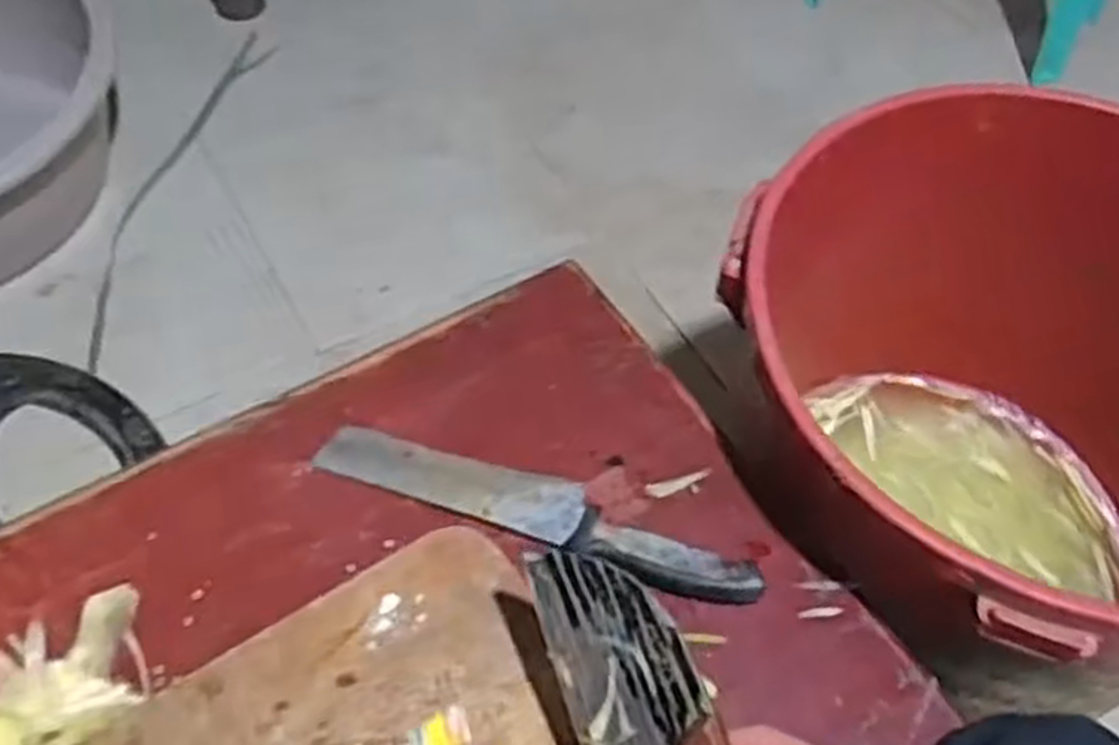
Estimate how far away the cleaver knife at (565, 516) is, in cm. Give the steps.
Opposite edges: (334, 436), (764, 590)
Real size parallel to the image plane ~ 29.8 cm
Size in the image = sqrt((764 - 334)**2 + (590 - 436)**2) = 457 px
Focal length ~ 1030 px
Depth = focal length * real size / size in the image = 1030 * 29.8 / 457 = 67.2 cm
